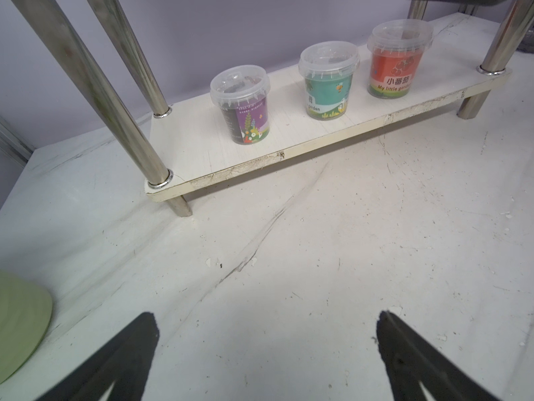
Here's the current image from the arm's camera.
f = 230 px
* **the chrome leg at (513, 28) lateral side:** right
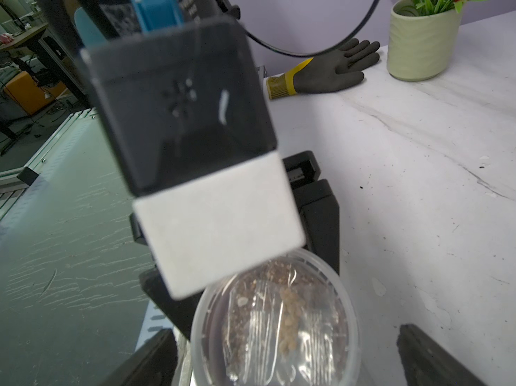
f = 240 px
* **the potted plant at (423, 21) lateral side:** right
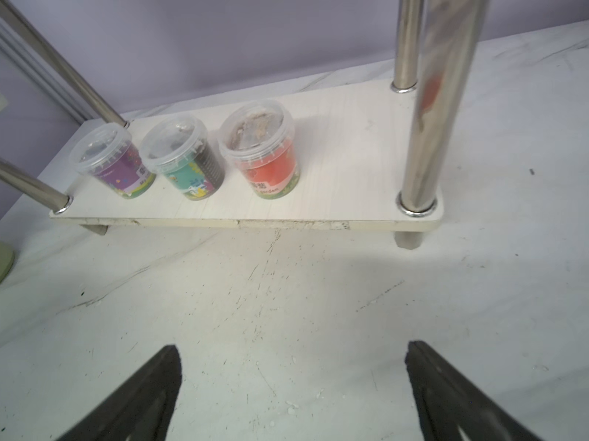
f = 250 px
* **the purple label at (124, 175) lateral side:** left
